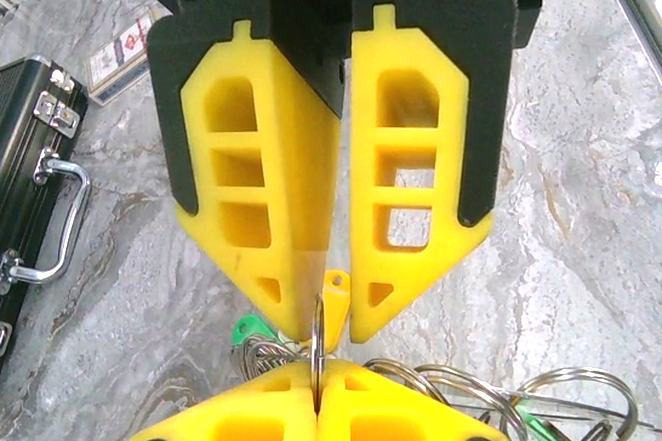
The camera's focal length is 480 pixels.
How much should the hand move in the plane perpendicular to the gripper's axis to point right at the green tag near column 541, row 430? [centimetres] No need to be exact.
right: 9, then down: 9
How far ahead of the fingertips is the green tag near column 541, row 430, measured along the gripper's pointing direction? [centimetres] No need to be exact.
6
